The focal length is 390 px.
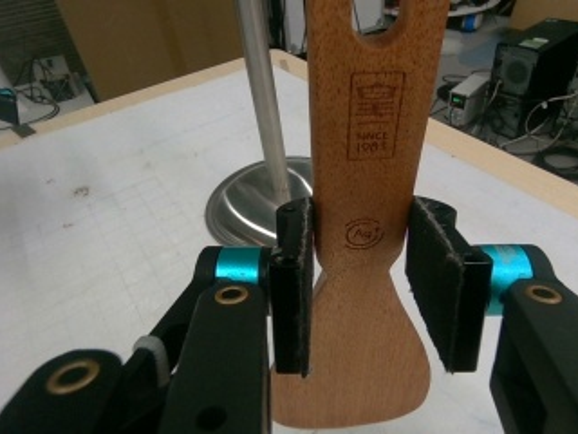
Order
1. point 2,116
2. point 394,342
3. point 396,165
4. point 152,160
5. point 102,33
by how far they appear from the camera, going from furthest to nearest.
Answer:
point 102,33
point 152,160
point 2,116
point 394,342
point 396,165

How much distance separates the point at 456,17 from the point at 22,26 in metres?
2.636

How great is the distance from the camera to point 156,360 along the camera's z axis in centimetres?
6.6

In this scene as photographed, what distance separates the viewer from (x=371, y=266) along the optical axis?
0.104 metres

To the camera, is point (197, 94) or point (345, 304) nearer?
point (345, 304)

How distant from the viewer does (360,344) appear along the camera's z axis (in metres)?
0.113

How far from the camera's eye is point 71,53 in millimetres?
2415

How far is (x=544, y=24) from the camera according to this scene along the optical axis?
1501 millimetres

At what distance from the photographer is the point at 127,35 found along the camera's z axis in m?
1.855

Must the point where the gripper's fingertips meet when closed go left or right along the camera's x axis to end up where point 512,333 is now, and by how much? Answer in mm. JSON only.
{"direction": "right", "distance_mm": 20}

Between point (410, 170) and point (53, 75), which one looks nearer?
point (410, 170)

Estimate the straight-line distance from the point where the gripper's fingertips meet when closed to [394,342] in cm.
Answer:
3.2

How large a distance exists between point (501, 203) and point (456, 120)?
1467 millimetres

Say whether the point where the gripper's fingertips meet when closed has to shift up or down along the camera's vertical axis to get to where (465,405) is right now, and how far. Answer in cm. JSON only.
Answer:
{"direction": "down", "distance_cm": 10.1}

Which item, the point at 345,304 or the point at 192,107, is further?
the point at 192,107

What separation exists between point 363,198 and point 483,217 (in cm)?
27.8

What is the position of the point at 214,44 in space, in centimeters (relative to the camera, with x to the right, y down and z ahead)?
(-38.2, -89.3, 206.1)

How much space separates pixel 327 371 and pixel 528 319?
7.3 cm

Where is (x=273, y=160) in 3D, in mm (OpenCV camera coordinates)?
(-12, -49, 343)

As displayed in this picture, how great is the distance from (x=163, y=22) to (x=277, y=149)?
1872 millimetres

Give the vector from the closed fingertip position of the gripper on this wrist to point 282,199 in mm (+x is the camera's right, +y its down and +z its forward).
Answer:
(-23, -25, 259)

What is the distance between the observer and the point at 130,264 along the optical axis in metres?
0.348

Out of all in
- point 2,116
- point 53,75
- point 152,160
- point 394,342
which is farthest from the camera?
point 53,75

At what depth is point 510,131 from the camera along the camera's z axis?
5.041ft

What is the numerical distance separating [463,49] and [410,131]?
8.927 feet

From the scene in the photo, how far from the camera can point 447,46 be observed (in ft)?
8.031

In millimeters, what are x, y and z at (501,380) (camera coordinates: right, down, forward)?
(38, 30, 67)
